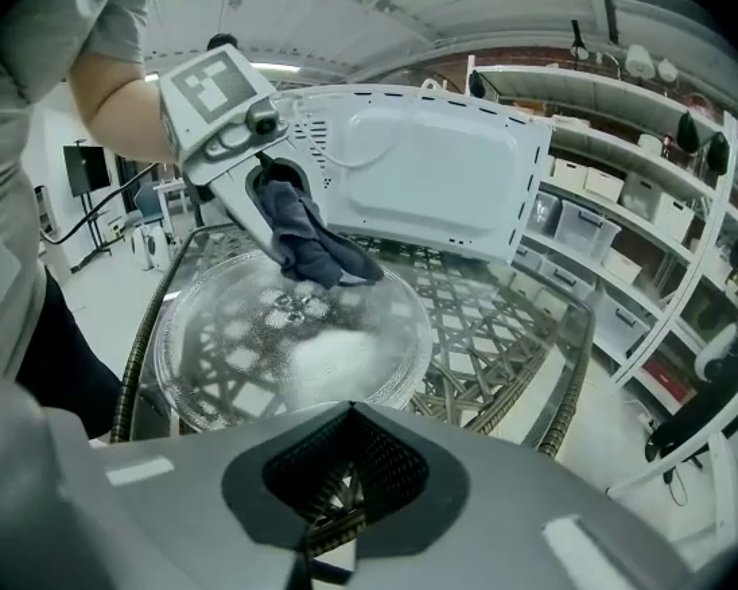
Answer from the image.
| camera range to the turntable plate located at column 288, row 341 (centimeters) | 17 |
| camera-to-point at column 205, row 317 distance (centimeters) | 17 |
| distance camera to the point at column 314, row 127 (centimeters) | 26 |
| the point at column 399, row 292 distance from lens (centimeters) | 23 |
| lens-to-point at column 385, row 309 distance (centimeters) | 21 |
